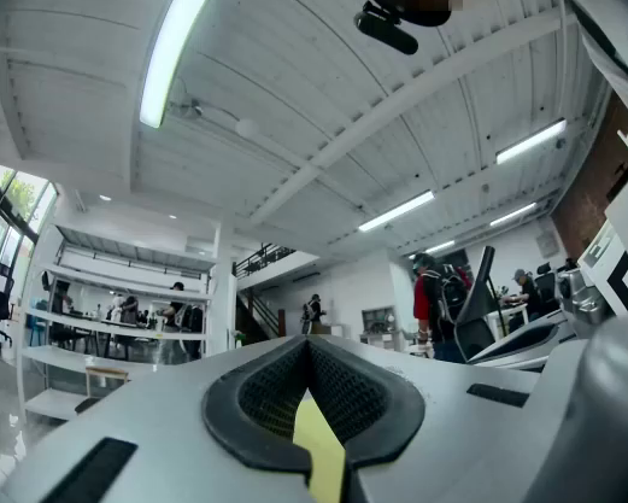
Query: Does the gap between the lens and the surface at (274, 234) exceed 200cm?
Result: Yes.
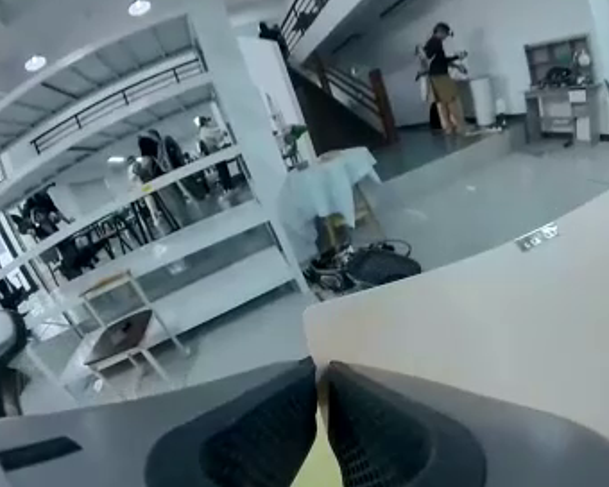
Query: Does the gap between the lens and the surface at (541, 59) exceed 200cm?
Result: Yes.
